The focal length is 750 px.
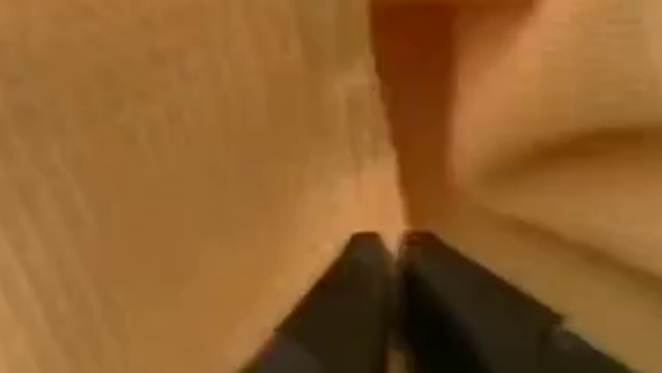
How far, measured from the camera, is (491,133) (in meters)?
0.137

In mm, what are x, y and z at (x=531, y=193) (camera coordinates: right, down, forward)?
(36, 1, 137)

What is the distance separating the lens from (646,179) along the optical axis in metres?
0.129

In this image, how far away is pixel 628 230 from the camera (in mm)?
128

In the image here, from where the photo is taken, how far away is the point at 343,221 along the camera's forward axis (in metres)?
0.127

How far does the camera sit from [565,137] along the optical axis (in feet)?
0.441

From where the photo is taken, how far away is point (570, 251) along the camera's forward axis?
0.134 meters

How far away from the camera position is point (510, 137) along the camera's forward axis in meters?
0.136

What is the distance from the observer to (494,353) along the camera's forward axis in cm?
7.0

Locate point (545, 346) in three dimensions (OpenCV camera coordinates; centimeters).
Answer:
(2.0, 1.5, 7.1)

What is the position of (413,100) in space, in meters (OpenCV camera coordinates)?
(0.016, -0.017, 0.145)

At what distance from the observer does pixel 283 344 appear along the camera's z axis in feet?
0.235
